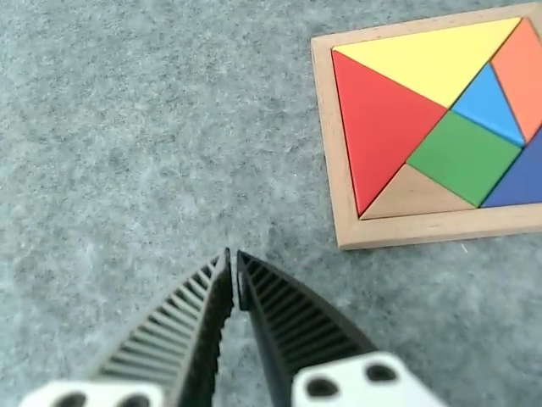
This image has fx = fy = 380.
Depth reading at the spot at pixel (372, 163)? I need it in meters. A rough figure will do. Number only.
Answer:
0.17
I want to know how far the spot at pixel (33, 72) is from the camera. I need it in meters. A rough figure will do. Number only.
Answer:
0.23
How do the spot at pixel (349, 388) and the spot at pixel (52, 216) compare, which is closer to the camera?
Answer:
spot at pixel (349, 388)
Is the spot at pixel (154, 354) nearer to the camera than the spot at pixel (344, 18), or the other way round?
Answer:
spot at pixel (154, 354)
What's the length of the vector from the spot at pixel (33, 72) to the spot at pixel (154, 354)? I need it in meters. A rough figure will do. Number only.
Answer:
0.21
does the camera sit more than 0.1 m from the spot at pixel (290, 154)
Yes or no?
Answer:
yes
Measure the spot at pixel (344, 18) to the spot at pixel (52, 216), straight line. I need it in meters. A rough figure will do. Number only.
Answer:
0.18
